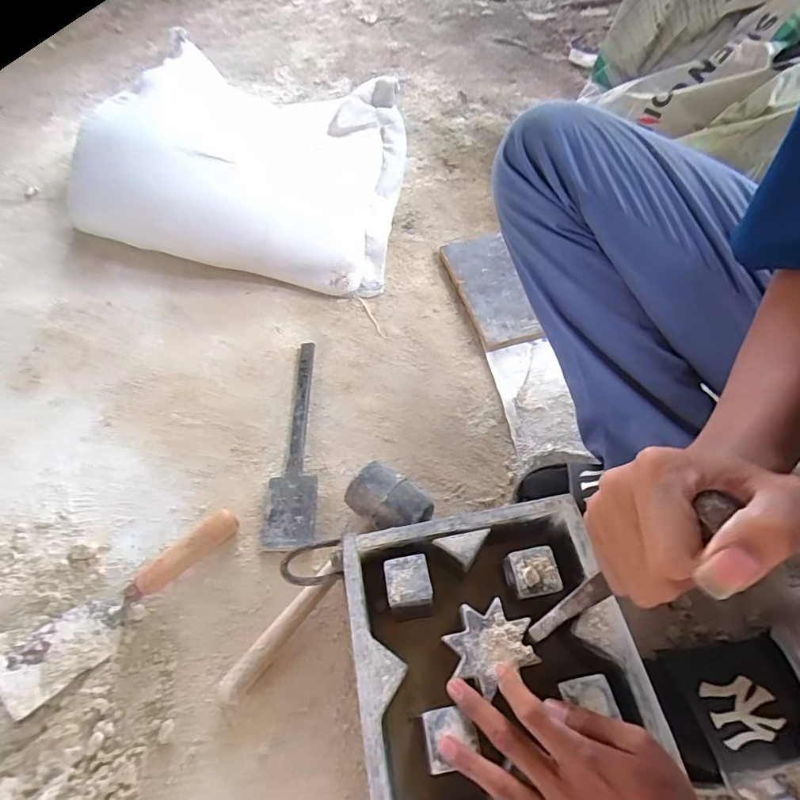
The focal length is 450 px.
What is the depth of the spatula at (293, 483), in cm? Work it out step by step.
Edges: (310, 342), (284, 551)
Real size ≈ 29.7 cm
Apparent size = √((310 - 284)² + (551 - 342)²) = 211 px
Depth = focal length · real size / apparent size = 450 · 29.7 / 211 = 63.3 cm
